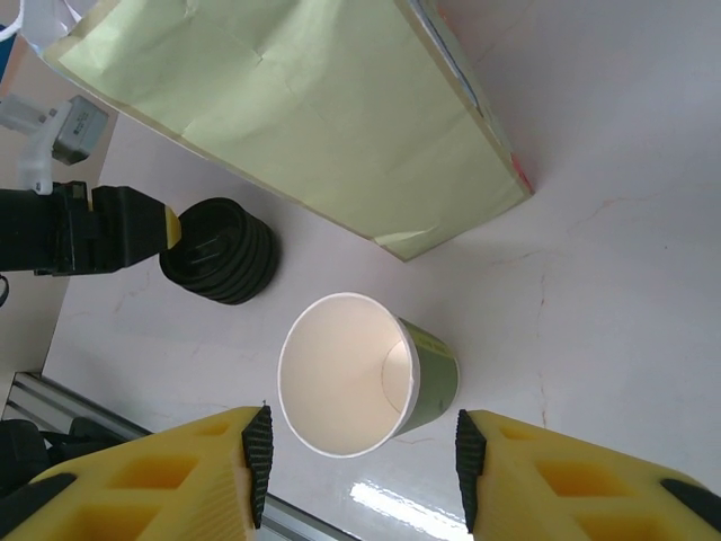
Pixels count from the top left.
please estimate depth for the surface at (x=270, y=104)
Depth: 6.9in.
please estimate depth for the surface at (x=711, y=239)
Depth: 10.0in.
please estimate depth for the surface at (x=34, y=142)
Depth: 12.0in.
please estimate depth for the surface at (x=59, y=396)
Depth: 23.3in.
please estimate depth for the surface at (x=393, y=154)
Depth: 8.7in.
